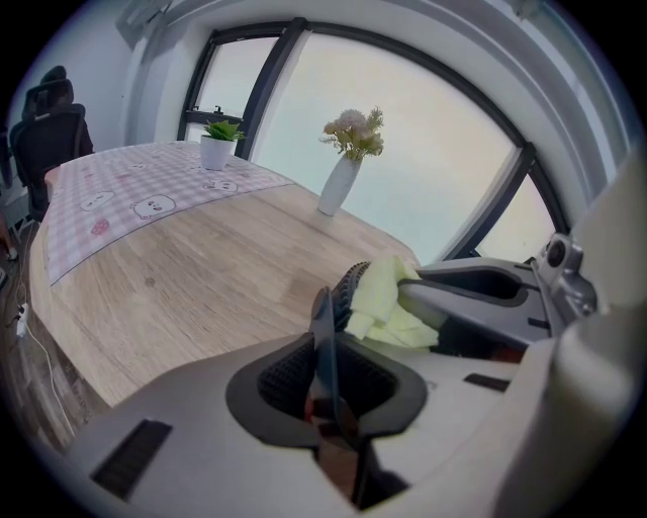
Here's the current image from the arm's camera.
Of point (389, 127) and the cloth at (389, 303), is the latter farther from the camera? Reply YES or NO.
NO.
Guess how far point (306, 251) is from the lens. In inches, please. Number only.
11.0
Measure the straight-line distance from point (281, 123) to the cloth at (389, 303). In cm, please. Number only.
126.8
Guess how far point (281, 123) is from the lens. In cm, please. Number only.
83.8
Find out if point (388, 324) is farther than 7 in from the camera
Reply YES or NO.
NO.
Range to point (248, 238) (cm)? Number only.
23.5
